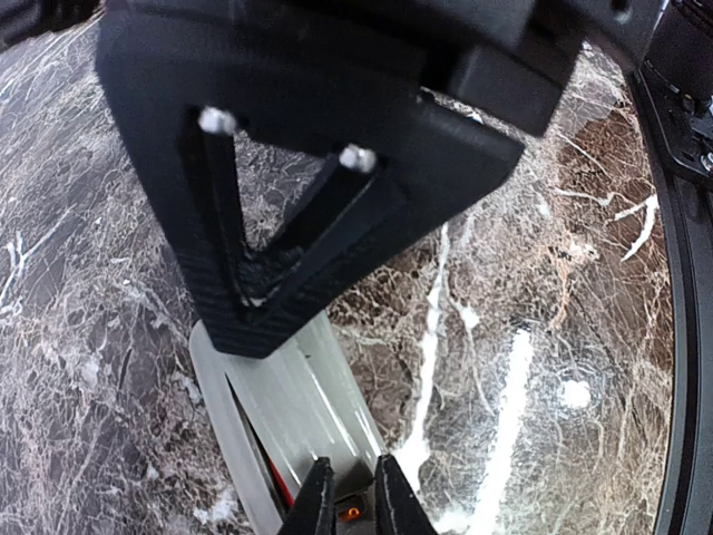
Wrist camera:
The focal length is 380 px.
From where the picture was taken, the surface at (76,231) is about 16.6 cm away.
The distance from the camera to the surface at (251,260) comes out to 10.1 cm.
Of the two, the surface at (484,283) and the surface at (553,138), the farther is the surface at (553,138).
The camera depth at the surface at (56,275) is 15.5 cm.
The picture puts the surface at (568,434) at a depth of 11.6 cm.
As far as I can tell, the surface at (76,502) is 11.0 cm from the camera.
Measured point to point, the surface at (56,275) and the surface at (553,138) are 26.8 cm apart.
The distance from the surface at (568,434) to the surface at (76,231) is 24.3 cm.
